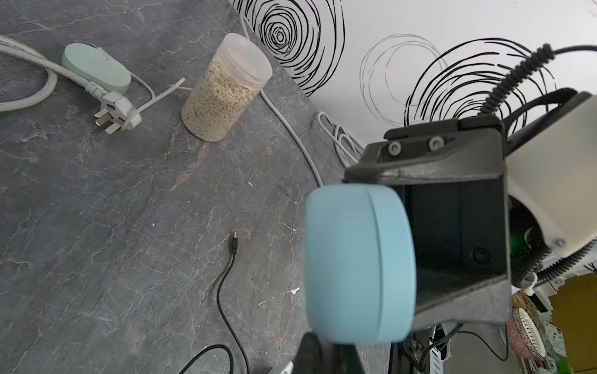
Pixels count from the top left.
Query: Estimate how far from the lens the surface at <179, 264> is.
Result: 11.9in.
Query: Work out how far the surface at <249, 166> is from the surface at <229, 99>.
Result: 4.2in.
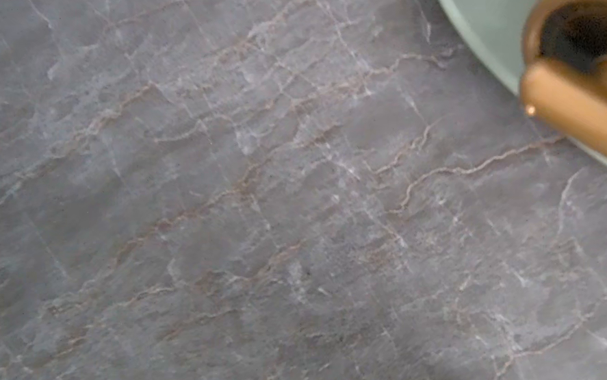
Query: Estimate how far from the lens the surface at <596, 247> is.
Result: 4.5in.
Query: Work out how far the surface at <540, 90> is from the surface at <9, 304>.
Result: 5.6in.
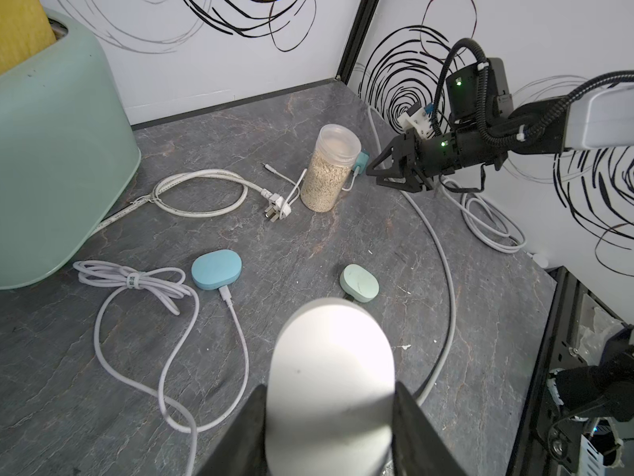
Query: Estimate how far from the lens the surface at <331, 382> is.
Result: 3.1in.
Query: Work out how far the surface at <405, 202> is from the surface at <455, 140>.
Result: 6.8in.
